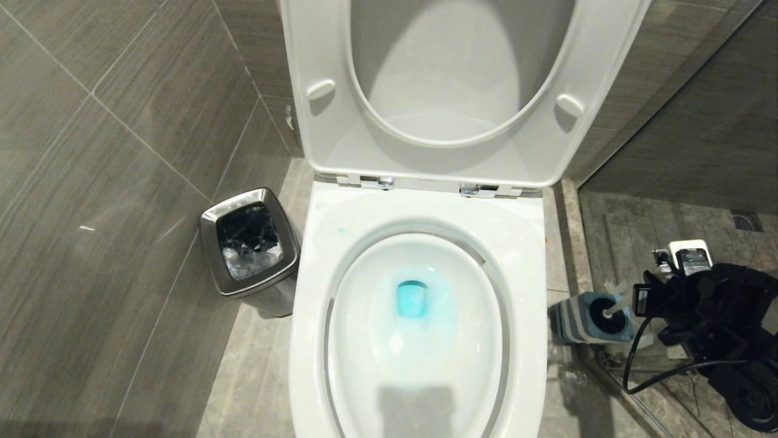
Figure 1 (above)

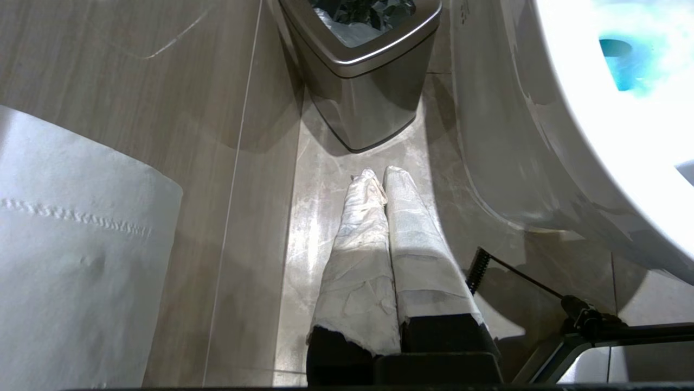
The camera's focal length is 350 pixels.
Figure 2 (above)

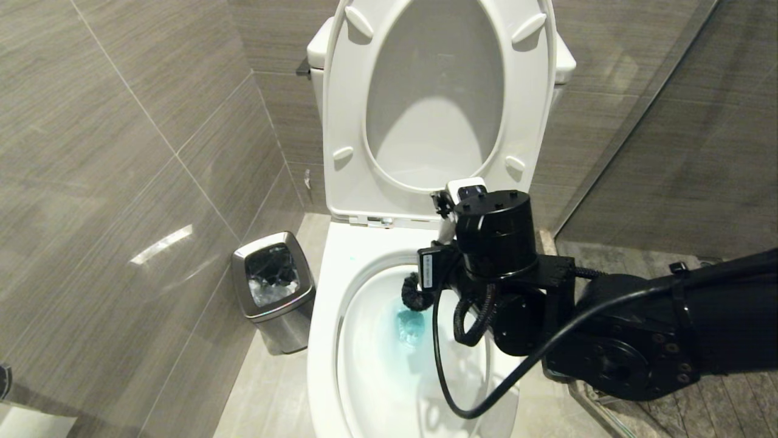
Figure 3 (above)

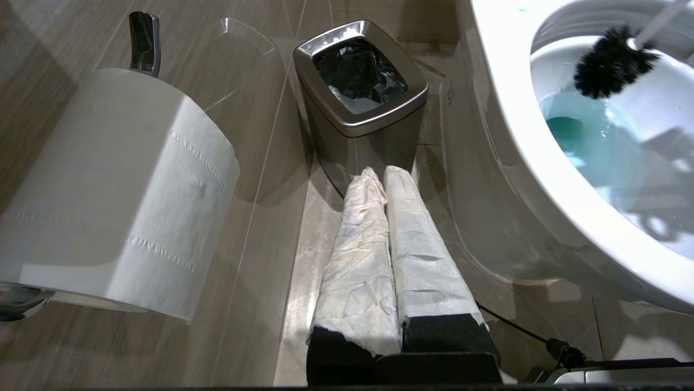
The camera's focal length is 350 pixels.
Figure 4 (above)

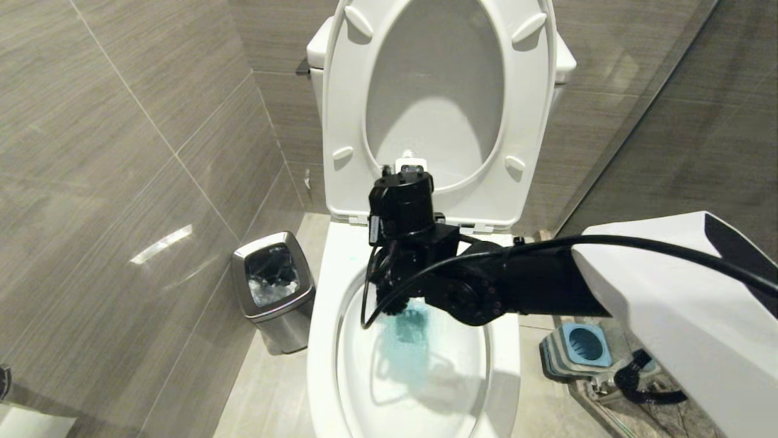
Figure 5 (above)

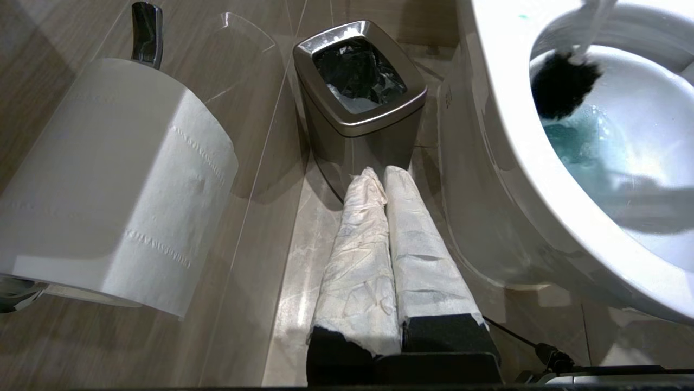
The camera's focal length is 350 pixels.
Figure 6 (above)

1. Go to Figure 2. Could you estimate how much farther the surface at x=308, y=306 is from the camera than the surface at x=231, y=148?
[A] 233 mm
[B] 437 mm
A
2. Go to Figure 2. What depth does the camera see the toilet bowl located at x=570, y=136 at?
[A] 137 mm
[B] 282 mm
B
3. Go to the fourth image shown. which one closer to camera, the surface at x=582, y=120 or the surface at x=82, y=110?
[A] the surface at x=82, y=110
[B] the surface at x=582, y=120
A
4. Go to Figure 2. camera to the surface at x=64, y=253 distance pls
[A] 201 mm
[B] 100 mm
B
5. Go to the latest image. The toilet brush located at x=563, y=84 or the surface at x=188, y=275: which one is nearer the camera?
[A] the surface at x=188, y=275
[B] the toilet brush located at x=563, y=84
A
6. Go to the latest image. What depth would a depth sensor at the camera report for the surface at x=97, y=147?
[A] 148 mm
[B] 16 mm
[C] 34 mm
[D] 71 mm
A
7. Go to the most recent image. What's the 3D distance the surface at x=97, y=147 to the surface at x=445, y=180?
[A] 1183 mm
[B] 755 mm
B
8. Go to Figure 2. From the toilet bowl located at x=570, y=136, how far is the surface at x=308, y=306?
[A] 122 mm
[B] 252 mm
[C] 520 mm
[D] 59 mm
C
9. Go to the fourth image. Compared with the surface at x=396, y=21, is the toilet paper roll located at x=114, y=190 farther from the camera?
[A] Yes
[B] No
B
